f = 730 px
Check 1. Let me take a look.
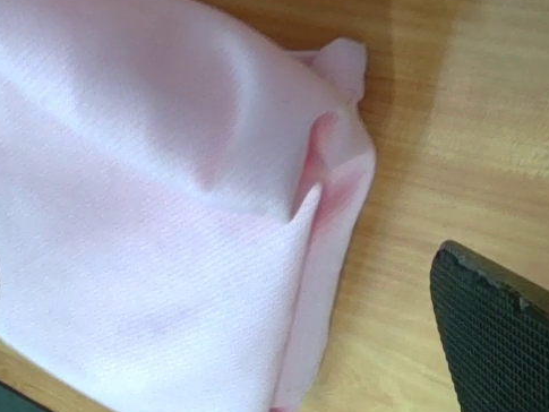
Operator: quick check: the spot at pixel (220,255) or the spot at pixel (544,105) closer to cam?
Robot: the spot at pixel (544,105)
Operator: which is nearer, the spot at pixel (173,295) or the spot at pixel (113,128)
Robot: the spot at pixel (113,128)
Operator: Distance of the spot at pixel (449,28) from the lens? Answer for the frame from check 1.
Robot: 17.0 centimeters
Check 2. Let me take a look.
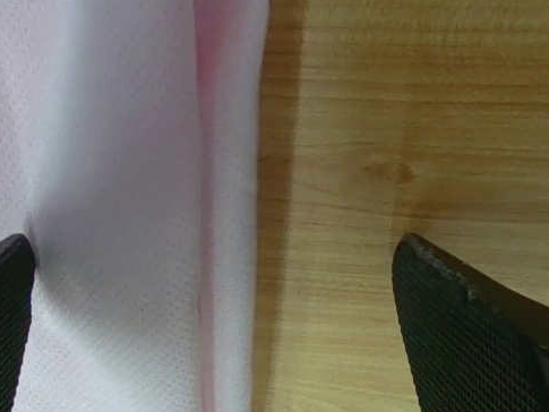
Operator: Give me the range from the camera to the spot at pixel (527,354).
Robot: 9.0 centimeters
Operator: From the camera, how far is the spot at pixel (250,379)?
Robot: 17.3 centimeters
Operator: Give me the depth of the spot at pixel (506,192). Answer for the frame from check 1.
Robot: 19.1 centimeters
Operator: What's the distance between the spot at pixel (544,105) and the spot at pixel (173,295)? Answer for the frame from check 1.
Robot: 11.4 centimeters
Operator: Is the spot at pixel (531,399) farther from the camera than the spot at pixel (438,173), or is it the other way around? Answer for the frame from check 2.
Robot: the spot at pixel (438,173)
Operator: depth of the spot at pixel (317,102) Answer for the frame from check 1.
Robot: 15.7 centimeters
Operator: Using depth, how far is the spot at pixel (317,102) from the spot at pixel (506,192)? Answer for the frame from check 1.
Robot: 6.3 centimeters
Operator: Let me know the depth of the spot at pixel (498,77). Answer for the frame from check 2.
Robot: 13.1 centimeters
